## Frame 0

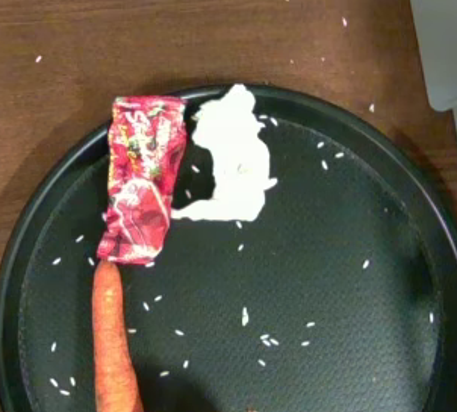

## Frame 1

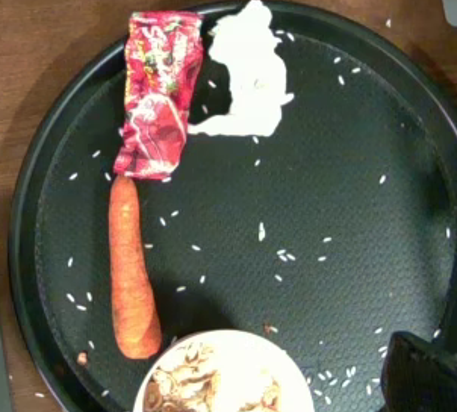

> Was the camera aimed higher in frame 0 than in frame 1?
Yes
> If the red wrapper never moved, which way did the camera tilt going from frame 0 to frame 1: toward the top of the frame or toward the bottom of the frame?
Toward the bottom of the frame
